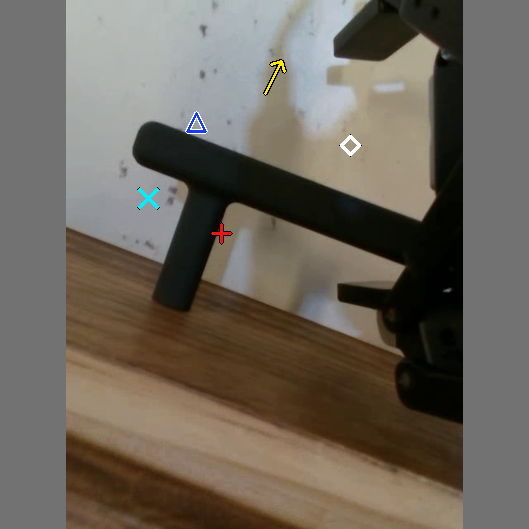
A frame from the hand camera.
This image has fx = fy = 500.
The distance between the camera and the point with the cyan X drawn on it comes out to 23.3cm.
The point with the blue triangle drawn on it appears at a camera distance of 22.5cm.
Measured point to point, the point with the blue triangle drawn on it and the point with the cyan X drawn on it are 4.1cm apart.
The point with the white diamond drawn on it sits 22.1cm from the camera.
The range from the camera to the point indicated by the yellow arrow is 21.7cm.
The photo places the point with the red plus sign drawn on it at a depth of 23.4cm.
